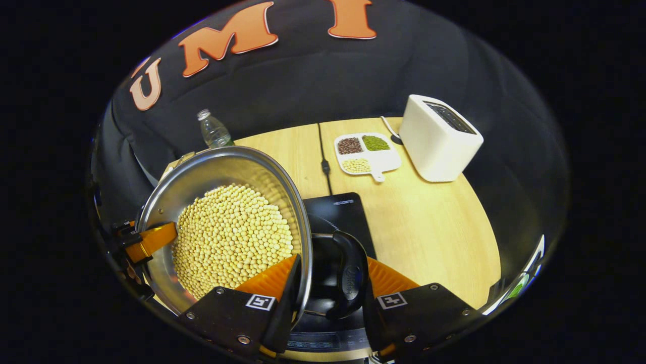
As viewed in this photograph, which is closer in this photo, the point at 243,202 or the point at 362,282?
the point at 362,282

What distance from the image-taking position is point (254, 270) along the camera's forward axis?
13.8 centimetres

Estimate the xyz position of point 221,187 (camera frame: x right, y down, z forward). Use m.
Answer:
(-0.146, 0.002, 0.196)

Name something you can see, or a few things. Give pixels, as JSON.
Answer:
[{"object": "light wood table", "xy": [429, 227]}]

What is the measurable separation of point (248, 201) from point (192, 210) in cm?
9.8

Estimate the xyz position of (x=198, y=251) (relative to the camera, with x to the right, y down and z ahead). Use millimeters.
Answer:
(-162, 95, 143)

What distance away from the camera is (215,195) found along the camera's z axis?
18.9cm

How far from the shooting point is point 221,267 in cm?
13.6

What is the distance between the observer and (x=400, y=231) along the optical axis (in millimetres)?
243

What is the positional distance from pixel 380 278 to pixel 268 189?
156mm

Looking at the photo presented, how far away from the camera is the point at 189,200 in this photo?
6.94 inches

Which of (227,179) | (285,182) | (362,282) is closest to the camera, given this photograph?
(362,282)

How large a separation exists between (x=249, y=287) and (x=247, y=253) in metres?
0.082

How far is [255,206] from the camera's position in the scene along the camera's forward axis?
18.4 centimetres

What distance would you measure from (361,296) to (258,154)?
17.0 cm

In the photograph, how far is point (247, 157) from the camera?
16.2 centimetres

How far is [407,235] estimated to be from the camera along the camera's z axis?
23.6cm

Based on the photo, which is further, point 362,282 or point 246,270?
point 246,270
